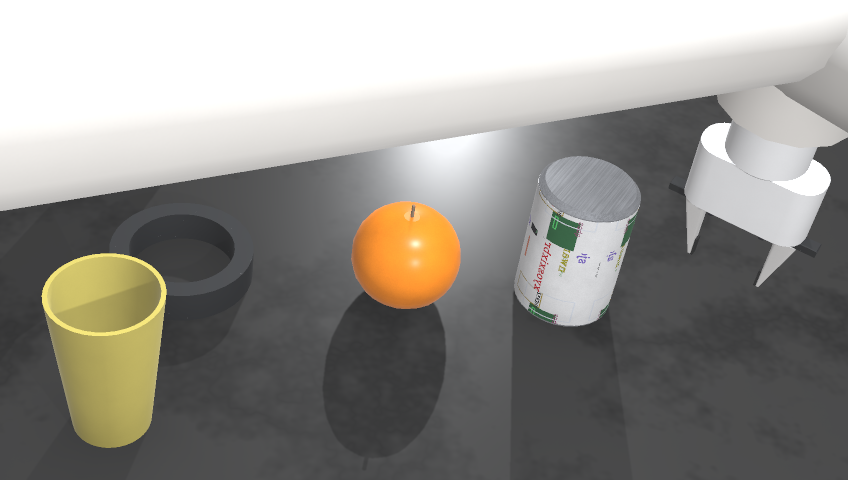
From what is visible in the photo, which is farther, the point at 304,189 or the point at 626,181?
the point at 304,189

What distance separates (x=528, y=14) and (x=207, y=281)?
0.495 metres

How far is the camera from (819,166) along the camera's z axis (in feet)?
2.326

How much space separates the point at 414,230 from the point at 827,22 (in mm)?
363

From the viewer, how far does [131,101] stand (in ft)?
1.006

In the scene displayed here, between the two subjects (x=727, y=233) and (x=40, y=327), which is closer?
(x=40, y=327)

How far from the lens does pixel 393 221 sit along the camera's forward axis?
2.793ft

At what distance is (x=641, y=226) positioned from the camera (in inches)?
39.45

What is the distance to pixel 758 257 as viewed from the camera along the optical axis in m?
0.990

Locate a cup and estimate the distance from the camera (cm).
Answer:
[107, 360], 69.5 cm

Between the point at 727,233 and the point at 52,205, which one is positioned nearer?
the point at 52,205

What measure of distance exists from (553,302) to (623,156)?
247mm

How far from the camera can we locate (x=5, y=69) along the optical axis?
0.280 metres

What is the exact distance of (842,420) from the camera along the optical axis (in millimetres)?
859

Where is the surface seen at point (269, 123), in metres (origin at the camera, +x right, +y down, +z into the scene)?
(-0.045, -0.034, 0.345)

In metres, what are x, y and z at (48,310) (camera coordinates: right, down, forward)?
(-0.216, 0.041, 0.689)

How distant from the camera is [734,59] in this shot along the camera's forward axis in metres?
0.512

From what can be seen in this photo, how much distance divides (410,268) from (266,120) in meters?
0.502
